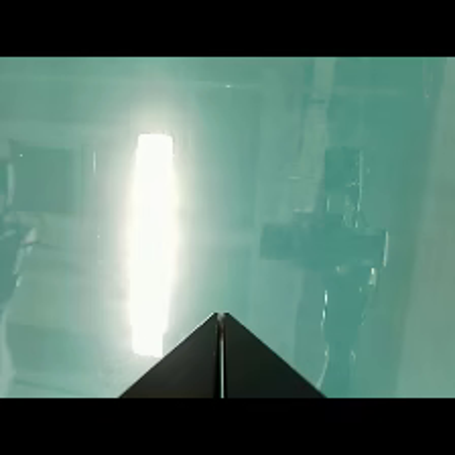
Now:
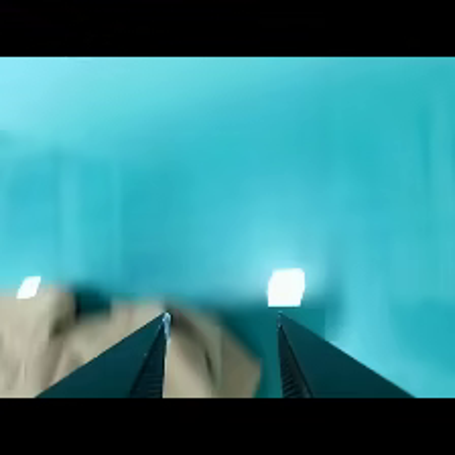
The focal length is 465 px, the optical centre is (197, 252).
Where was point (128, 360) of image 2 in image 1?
on the gripper
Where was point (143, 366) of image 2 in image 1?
on the gripper
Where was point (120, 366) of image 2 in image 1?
on the gripper
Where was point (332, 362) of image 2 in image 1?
on the gripper
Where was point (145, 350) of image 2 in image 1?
on the gripper
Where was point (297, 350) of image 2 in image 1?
on the gripper
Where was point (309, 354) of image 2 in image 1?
on the gripper
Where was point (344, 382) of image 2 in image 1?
on the gripper
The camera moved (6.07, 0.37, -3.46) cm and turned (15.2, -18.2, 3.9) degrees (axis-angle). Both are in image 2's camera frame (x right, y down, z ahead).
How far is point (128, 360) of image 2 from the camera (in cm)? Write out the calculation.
Same point in image 1: it moves with the camera, so can't triangulate
Depth ≈ 12.7 cm
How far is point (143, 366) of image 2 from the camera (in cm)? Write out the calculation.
Same point in image 1: it moves with the camera, so can't triangulate
Depth ≈ 13.2 cm
